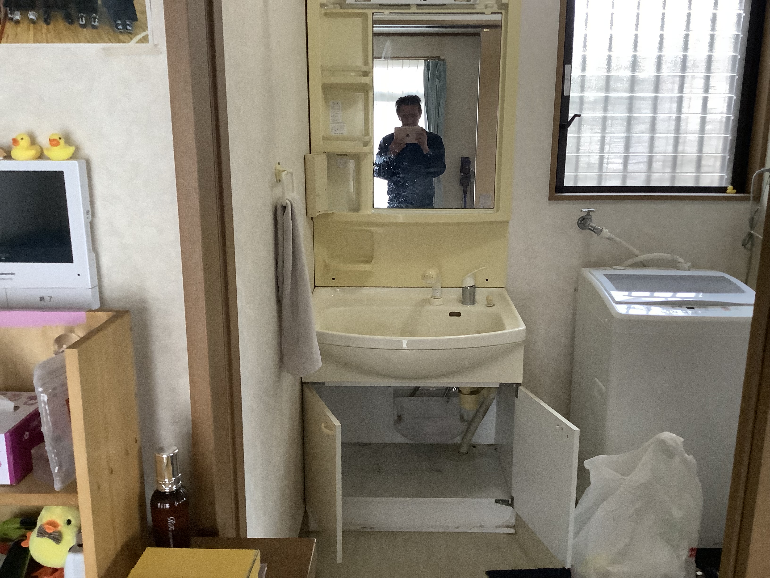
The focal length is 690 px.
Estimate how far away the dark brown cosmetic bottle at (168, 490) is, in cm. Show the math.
Edge pixels: (166, 446), (171, 547)
Physical size ≈ 20.1 cm
Apparent size = √((171 − 166)² + (547 − 446)²) = 101 px
Distance from the camera = focal length × physical size / apparent size = 690 × 20.1 / 101 = 137.3 cm
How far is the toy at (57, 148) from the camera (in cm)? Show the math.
Edge pixels: (48, 136), (71, 156)
Physical size ≈ 5.4 cm
Apparent size = √((71 − 48)² + (156 − 136)²) = 30 px
Distance from the camera = focal length × physical size / apparent size = 690 × 5.4 / 30 = 124.2 cm
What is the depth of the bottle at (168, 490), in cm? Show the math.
Edge pixels: (166, 446), (172, 547)
Physical size ≈ 20.2 cm
Apparent size = √((172 − 166)² + (547 − 446)²) = 101 px
Distance from the camera = focal length × physical size / apparent size = 690 × 20.2 / 101 = 138.0 cm
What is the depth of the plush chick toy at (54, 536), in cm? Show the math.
Edge pixels: (71, 506), (44, 565)
Physical size ≈ 12.2 cm
Apparent size = √((71 − 44)² + (565 − 506)²) = 65 px
Distance from the camera = focal length × physical size / apparent size = 690 × 12.2 / 65 = 129.5 cm
